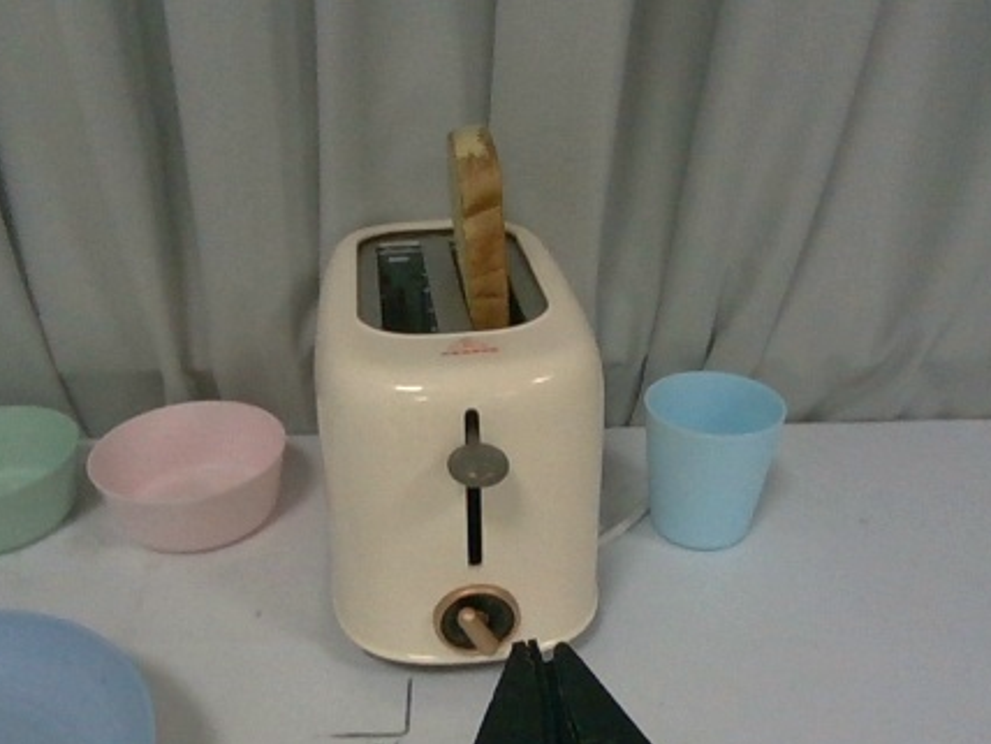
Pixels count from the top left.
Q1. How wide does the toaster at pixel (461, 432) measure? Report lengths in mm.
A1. 124 mm

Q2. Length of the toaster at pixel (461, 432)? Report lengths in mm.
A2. 203 mm

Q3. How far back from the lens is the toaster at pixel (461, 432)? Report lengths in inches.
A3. 14.9 in

